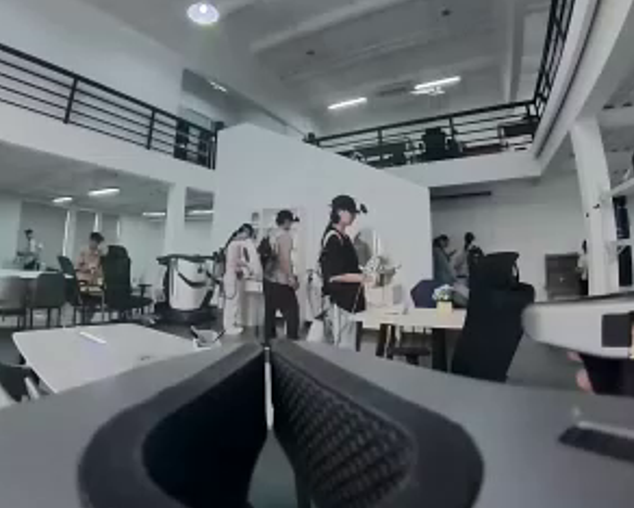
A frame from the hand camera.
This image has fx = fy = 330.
Looking at the surface at (324, 220) and the surface at (435, 131), the one further back is the surface at (435, 131).
From where the picture was taken, the surface at (274, 7) is about 5.0 m away.
The surface at (18, 14) is at a depth of 2.4 m.
Of the surface at (298, 1) and the surface at (493, 79), the camera is closer to the surface at (298, 1).
